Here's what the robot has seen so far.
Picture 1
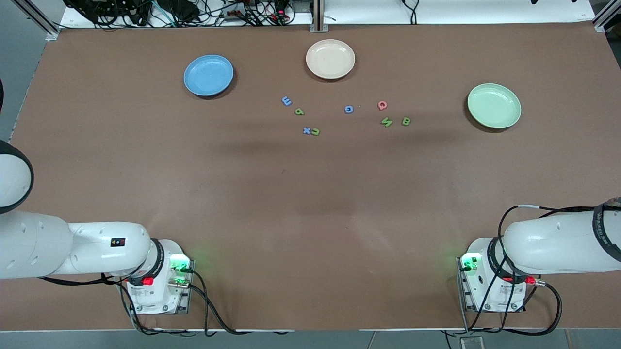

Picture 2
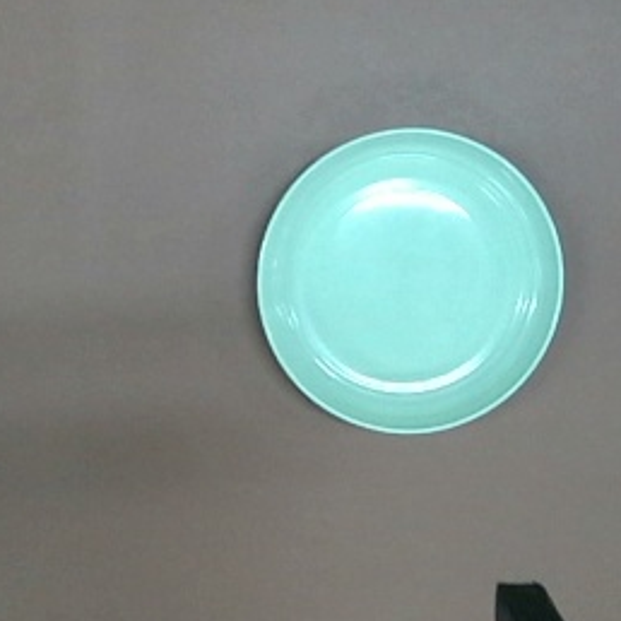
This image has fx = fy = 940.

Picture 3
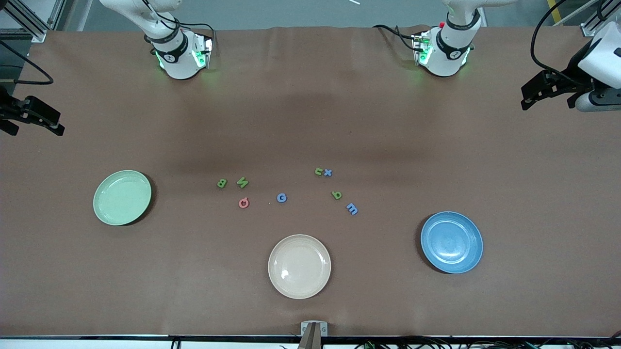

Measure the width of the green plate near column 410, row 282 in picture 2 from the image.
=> 199 millimeters.
